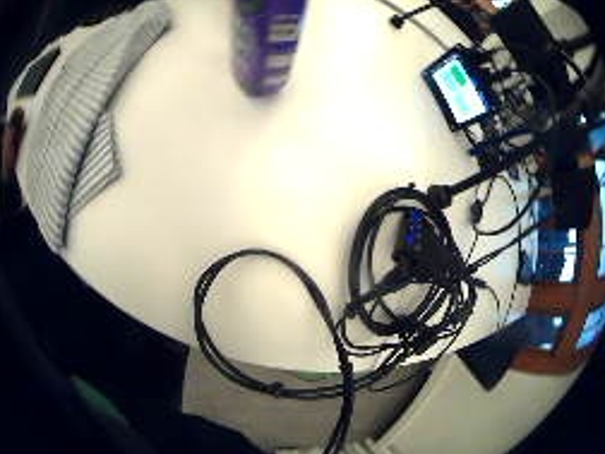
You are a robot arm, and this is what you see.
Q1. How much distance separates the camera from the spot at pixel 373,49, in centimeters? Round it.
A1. 19 cm

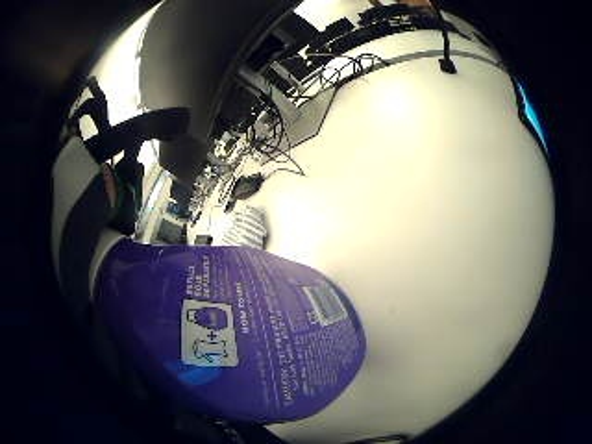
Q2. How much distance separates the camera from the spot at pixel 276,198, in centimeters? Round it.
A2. 31 cm

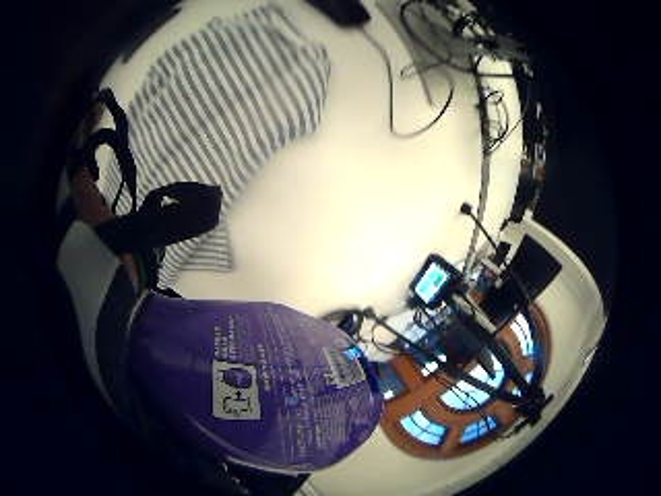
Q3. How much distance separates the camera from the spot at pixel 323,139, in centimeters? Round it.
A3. 18 cm

